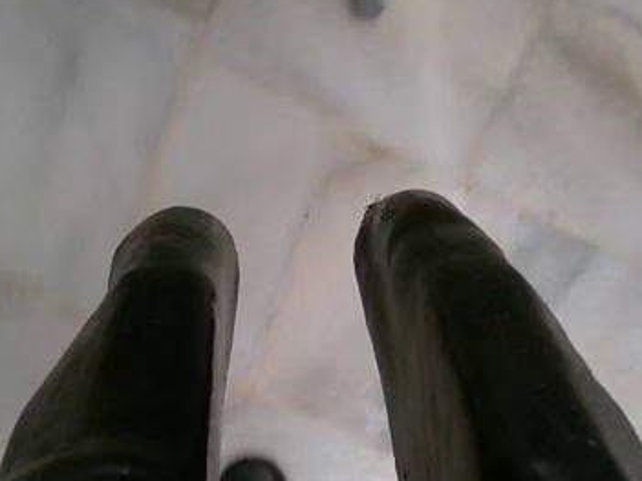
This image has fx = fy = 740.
(1) is the point at <575, 238> further away than 890 millimeters from cam
Answer yes or no.
Solution: no
(2) Depth of the point at <132, 48> from the viewer in mm?
Solution: 657 millimeters
(3) What's the distance between the point at <483, 19> and the point at <132, 48> in mm?
Solution: 313 millimeters
(4) Range to the point at <322, 97> in mm?
Solution: 656 millimeters
(5) Could you estimate how far the point at <267, 280> is from the camera in mm?
Solution: 635 millimeters
(6) What's the distance to the point at <258, 227> from the camera position in mm?
Solution: 641 millimeters
